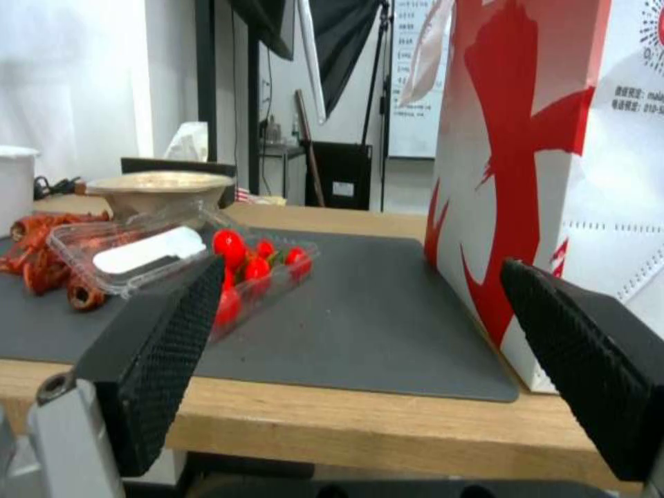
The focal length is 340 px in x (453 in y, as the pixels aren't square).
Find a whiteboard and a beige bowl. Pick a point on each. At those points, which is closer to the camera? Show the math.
Whiteboard: pixel (413, 122), depth ≈ 250.2 cm
Beige bowl: pixel (130, 194), depth ≈ 46.9 cm
Comparison: 46.9 < 250.2
Closer: beige bowl
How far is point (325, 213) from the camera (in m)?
0.812
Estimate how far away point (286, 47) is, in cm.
147.0
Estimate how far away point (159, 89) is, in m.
0.853
